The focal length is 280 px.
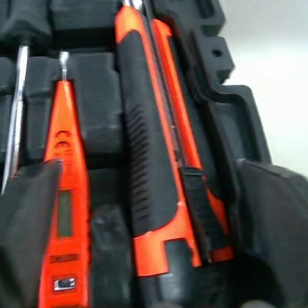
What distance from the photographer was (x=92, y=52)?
0.146m

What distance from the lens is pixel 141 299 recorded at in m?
0.091

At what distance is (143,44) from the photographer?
127mm

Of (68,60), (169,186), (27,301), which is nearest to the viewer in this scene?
(27,301)

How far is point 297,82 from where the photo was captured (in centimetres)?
16.1

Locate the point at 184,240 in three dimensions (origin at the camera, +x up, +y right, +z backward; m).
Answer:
(-0.029, 0.010, -0.093)

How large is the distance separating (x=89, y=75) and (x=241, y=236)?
0.300 ft

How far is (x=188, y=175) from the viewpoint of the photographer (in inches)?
4.22

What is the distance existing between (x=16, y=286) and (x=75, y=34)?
122 millimetres

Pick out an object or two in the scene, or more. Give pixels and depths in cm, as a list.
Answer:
- slim tester screwdriver (64, 195): 10.1 cm
- utility knife (161, 146): 10.6 cm

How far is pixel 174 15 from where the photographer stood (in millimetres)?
143

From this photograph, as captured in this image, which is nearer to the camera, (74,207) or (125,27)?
(74,207)

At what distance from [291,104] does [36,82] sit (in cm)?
13.1

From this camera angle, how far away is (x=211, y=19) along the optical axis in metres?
0.136

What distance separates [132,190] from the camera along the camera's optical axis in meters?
0.105

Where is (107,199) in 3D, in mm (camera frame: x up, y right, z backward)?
(-19, -19, -112)

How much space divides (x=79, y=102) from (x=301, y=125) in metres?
0.113

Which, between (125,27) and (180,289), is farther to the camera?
(125,27)
